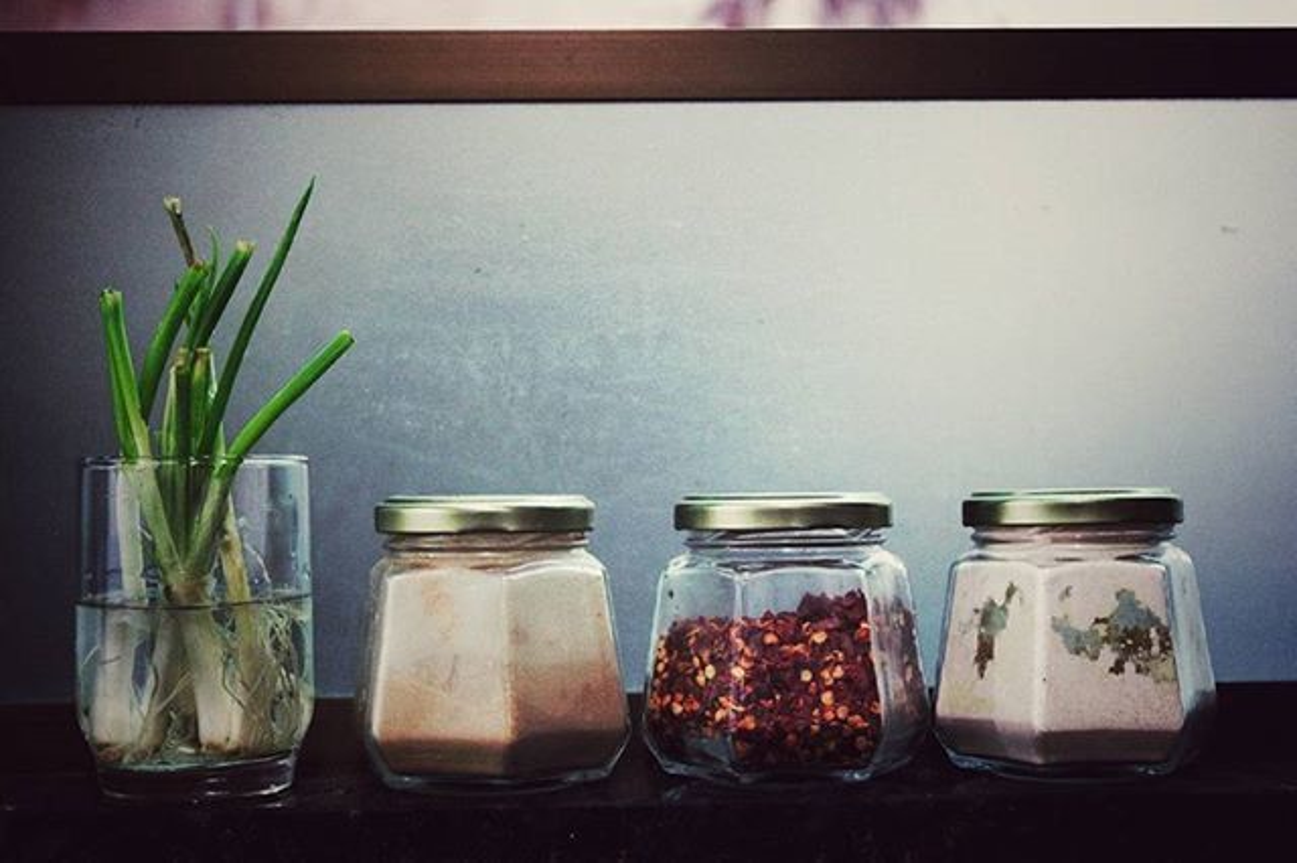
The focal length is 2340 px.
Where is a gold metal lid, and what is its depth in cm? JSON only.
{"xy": [781, 511], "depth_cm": 70.6}
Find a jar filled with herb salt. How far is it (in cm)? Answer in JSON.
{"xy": [489, 645], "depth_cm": 69.2}
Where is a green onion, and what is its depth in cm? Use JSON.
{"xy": [197, 513], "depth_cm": 70.7}
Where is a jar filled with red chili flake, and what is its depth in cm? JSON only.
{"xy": [785, 643], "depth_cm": 70.0}
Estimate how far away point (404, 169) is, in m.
0.820
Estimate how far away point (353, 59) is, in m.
0.813
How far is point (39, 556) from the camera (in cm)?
80.4
